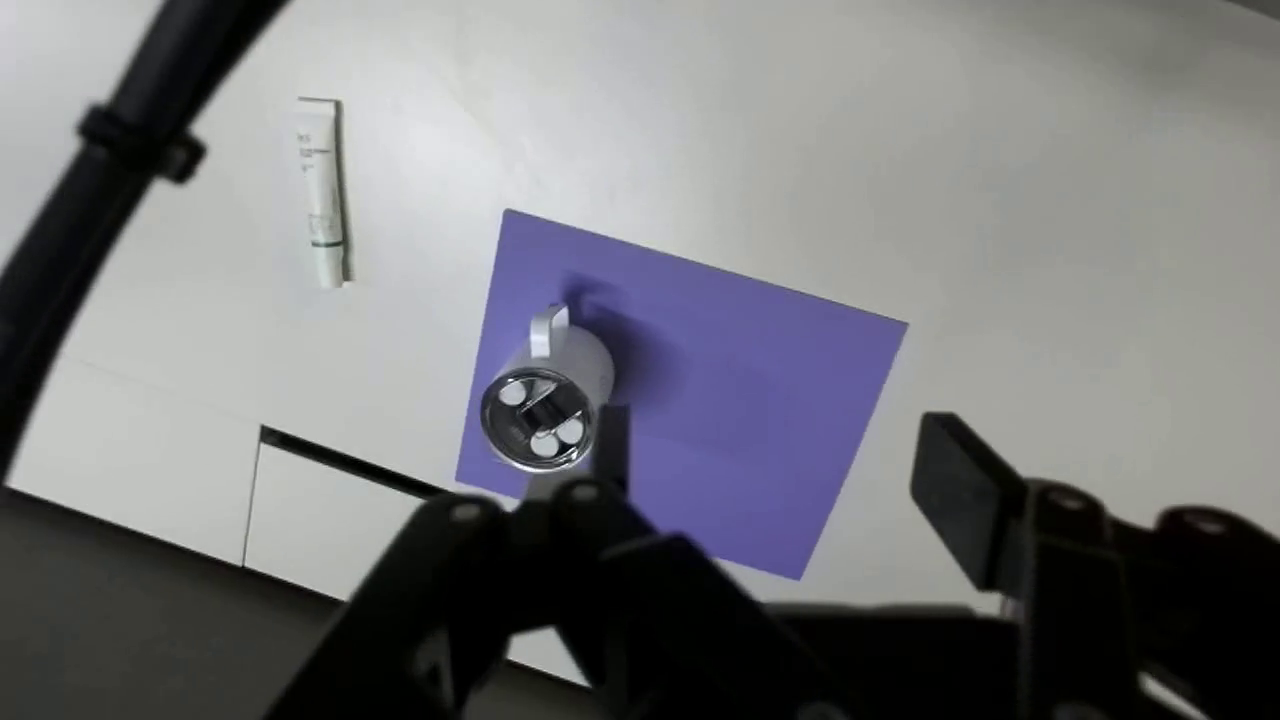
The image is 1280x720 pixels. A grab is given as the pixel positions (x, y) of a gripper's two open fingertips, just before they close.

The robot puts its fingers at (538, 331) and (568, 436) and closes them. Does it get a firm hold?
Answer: No

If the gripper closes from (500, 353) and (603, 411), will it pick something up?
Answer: Yes

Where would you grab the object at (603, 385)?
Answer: [[499, 355], [600, 420]]

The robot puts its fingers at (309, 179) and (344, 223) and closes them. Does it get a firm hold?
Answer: No

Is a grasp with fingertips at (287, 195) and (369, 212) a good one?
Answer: Yes

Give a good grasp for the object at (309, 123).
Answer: [[302, 201], [352, 201]]

